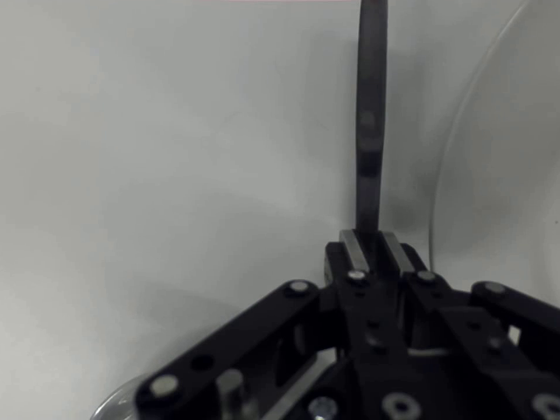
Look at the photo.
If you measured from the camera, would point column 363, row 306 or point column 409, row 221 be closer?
point column 363, row 306
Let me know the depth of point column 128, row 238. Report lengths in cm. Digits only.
20.3
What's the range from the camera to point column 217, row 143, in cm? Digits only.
18.8
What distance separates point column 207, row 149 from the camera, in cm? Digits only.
18.9
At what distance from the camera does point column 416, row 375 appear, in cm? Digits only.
7.7
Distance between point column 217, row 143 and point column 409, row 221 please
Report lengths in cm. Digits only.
9.5
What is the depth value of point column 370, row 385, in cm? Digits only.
7.4
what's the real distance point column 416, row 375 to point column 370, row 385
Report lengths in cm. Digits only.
1.0
